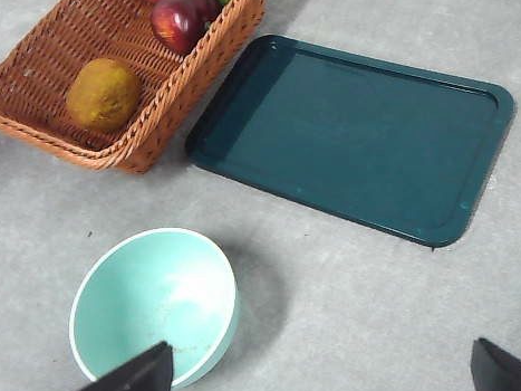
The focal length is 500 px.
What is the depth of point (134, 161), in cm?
44.4
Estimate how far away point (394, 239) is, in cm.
39.9
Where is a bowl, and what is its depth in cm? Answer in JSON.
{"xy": [163, 286], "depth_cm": 41.0}
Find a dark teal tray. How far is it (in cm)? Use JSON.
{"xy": [386, 146], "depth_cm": 43.4}
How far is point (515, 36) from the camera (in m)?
0.468
